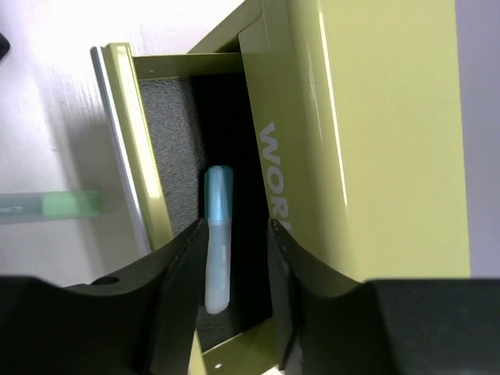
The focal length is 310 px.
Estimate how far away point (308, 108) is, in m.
0.158
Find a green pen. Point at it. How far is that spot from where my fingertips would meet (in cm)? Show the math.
Where the fingertips would meet: at (237, 226), depth ≈ 14.9 cm
Green pen: at (26, 207), depth ≈ 24.7 cm
Ahead = object depth - fingertip depth = 24.7 - 14.9 = 9.8 cm
Right of the fingertips ≈ -17.6 cm
Down from the fingertips ≈ -0.4 cm
Straight-line distance = √(ahead² + right² + down²) = √(9.8² + (-17.6)² + (-0.4)²) = 20.1 cm
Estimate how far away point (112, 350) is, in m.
0.053
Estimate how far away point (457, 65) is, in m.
0.213
